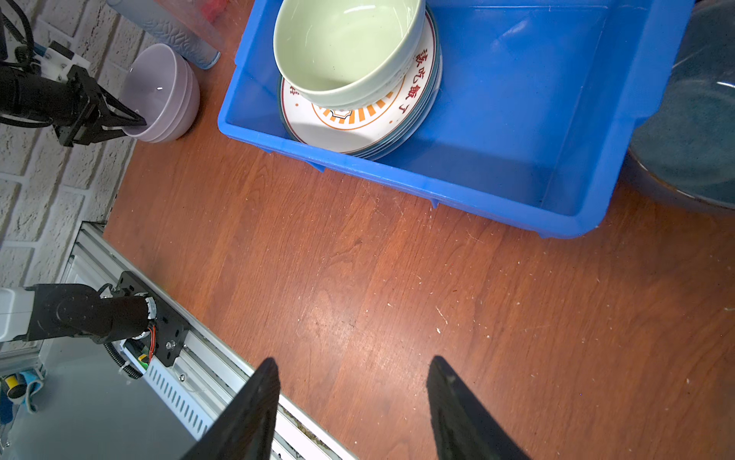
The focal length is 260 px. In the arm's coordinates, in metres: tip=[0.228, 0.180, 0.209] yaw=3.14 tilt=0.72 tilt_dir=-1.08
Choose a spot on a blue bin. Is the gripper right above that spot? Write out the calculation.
Blue bin: at (557, 71)
Where the gripper would land: (421, 301)
Offset right in the image: about 0.144 m
Offset up in the image: about 0.217 m
Image right, in the arm's axes = (cos(yaw), sin(yaw)) = (cos(3.14), sin(3.14)) = (-1.000, 0.002)
Image up, in the arm's axes = (-sin(yaw), cos(yaw)) = (-0.002, -1.000)
Move = offset right * image right + offset up * image up = 0.144 * (-1.000, 0.002) + 0.217 * (-0.002, -1.000) = (-0.144, -0.217) m
Target = tip + move = (0.228, 0.180) + (-0.144, -0.217) = (0.084, -0.037) m
Distance to move = sqrt((-0.144)^2 + (-0.217)^2) = 0.260 m
Lined up (within 0.02 m)? 0.260 >= 0.02, so no
